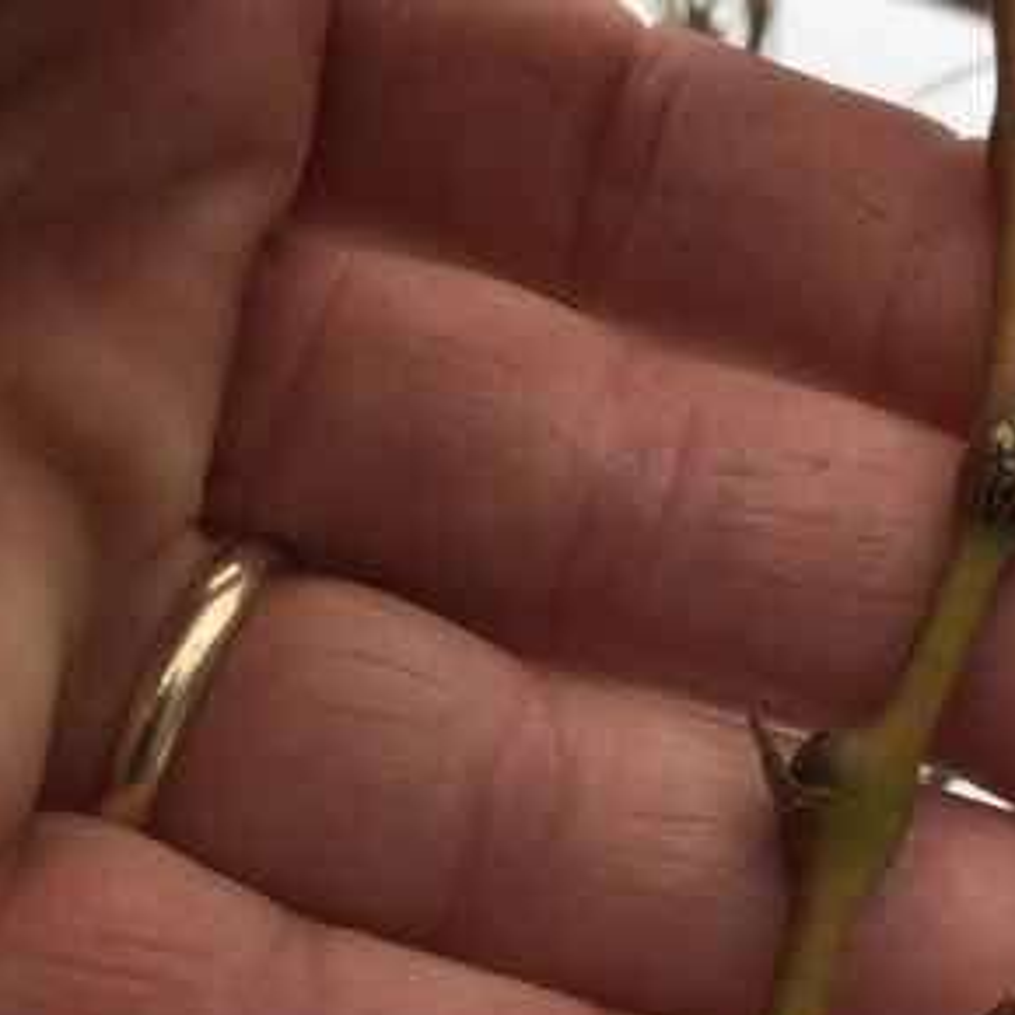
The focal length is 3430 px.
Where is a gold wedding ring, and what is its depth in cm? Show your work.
Position in the image: (180, 680)
Edge pixels: (113, 820), (250, 544)
Size in the image = √((250 - 113)² + (820 - 544)²) = 308 px
Physical size ≈ 2.0 cm
Distance = focal length × physical size / size in the image = 3430 × 2.0 / 308 = 22.3 cm
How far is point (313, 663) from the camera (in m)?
0.224
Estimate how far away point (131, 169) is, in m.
0.220
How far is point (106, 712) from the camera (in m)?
0.225
